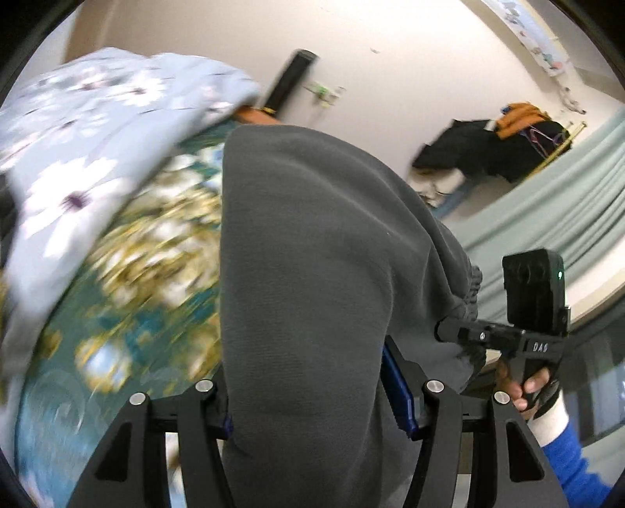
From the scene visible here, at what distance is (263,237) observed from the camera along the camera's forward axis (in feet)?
0.27

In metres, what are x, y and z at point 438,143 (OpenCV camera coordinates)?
(0.845, -0.903, 1.337)

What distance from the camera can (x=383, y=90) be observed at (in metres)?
1.23

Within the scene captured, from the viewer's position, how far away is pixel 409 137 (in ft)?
4.77

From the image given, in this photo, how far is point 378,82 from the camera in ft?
3.92

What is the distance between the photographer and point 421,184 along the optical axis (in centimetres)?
158.3

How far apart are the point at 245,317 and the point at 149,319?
28.6cm

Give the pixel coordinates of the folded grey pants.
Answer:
(313, 281)

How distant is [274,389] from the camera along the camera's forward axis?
6.9 centimetres

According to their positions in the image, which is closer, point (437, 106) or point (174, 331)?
point (174, 331)

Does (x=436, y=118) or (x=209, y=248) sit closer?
(x=209, y=248)

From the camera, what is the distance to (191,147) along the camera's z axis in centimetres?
45.0

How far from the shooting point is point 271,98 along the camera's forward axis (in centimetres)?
125.4

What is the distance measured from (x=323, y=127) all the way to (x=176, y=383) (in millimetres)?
1787

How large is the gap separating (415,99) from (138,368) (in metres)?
1.87

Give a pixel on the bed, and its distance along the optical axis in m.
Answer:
(129, 297), 0.263 m

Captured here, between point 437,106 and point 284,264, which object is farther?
point 437,106

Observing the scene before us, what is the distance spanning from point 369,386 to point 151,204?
44.0 cm

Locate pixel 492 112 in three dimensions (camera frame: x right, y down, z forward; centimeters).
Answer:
(127.0, -115.9, 108.4)
